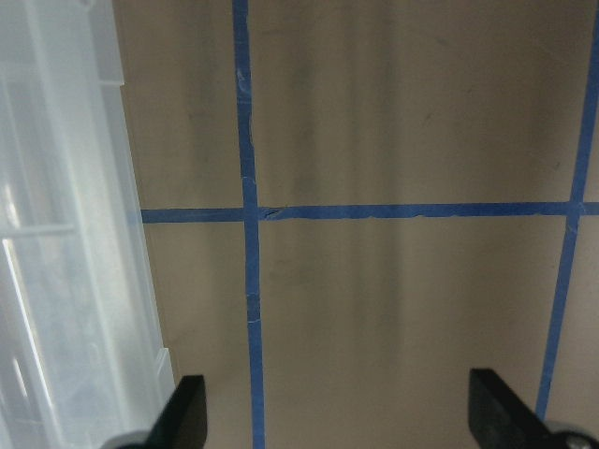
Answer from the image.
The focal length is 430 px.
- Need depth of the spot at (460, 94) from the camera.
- ~29.2 cm
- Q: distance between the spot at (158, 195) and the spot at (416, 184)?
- ~18.1 cm
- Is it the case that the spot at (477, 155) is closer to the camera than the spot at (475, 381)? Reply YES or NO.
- NO
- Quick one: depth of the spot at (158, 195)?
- ~30.1 cm
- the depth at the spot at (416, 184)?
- ~30.7 cm
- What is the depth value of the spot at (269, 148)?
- ~29.6 cm
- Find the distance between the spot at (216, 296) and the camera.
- ~32.3 cm
